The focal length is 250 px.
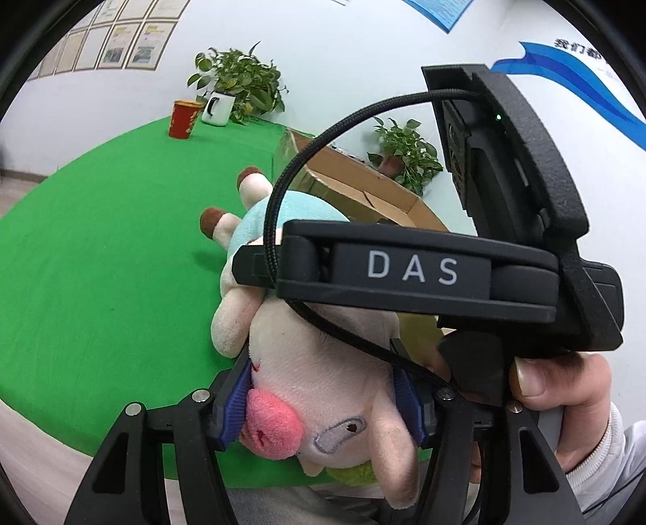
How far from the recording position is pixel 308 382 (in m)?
0.093

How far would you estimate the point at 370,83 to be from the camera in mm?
1072

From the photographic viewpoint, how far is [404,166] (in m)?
1.259

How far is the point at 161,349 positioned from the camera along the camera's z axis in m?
0.143

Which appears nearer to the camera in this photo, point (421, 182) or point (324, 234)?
point (324, 234)

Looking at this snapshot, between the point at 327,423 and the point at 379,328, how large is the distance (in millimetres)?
48

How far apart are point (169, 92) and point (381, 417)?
5.464 ft

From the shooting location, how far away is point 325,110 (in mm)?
1178

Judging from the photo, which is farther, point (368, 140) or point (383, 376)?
point (368, 140)

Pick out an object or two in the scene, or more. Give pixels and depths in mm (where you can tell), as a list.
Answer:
- green table [101, 242]
- plush pig toy [323, 387]: 93 mm

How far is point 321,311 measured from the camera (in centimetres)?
9.8

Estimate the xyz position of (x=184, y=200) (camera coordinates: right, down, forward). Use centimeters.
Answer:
(-17.7, -10.2, 27.5)

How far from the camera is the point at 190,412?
0.067m

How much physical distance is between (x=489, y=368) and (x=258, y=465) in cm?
14.2

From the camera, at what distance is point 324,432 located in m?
0.091

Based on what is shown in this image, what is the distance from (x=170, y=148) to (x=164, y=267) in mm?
343

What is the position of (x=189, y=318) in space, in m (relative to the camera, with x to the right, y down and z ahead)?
(-0.102, 0.031, 0.173)

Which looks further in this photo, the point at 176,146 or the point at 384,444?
the point at 176,146
